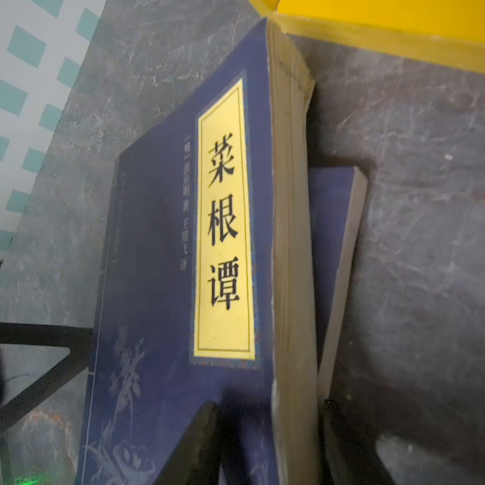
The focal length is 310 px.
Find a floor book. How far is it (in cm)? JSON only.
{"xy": [203, 330], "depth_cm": 10.6}
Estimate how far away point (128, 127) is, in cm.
22.7
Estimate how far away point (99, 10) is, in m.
0.384
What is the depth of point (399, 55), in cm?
10.6
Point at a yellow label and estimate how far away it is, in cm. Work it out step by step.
Position in the image: (224, 278)
Edges: (217, 101), (224, 358)
Apparent size = sqrt((224 - 217)^2 + (358 - 101)^2) = 257 px
Actual size: about 9.0 cm
Distance from the camera = focal length * actual size / apparent size = 310 * 9.0 / 257 = 10.9 cm
